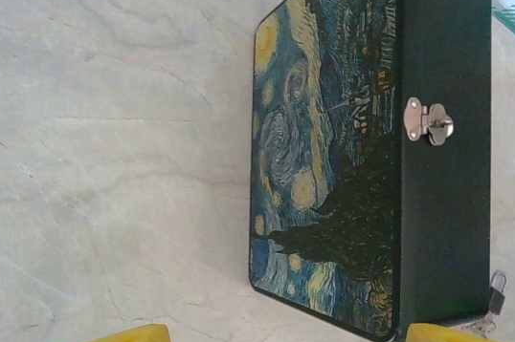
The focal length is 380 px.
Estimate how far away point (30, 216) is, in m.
0.264
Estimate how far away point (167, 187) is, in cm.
31.0
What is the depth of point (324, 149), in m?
0.253
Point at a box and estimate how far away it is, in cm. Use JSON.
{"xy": [370, 160], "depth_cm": 21.6}
